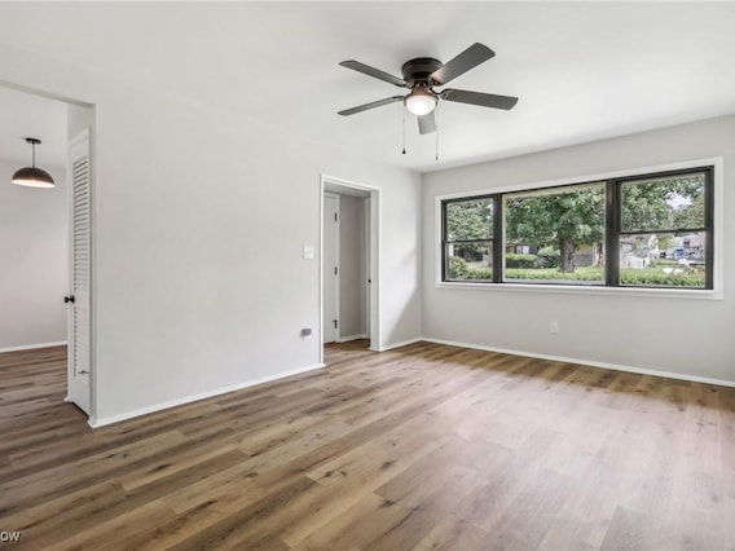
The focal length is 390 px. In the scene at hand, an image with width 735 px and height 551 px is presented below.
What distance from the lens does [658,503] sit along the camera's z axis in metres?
1.90

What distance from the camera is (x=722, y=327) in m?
3.67

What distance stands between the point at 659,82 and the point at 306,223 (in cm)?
318

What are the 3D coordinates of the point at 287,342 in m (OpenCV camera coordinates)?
(-0.82, 0.68, 4.00)

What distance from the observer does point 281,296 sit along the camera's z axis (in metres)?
3.92

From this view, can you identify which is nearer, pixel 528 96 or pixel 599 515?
pixel 599 515

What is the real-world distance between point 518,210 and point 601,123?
141cm

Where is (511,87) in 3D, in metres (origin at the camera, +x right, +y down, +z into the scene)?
(1.10, -1.43, 2.99)

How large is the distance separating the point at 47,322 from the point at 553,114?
6783mm

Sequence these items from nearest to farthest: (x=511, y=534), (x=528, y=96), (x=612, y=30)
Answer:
(x=511, y=534), (x=612, y=30), (x=528, y=96)

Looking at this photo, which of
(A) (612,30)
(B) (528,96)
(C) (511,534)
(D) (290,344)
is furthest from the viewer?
(D) (290,344)

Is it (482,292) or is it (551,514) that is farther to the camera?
(482,292)

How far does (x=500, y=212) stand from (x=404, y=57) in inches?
119

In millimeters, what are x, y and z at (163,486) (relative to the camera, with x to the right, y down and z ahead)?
(-1055, 1093, 2007)

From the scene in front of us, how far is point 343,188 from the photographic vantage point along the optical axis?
5.31 m

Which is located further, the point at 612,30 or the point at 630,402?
the point at 630,402

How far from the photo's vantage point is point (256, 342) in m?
3.71

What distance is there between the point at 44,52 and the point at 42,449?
2.50 m

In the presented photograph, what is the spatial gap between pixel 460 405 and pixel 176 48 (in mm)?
3251

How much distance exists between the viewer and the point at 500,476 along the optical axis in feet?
7.02

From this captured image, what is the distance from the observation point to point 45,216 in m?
5.40

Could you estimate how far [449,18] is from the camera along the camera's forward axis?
2151 millimetres

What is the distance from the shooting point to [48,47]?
7.86ft
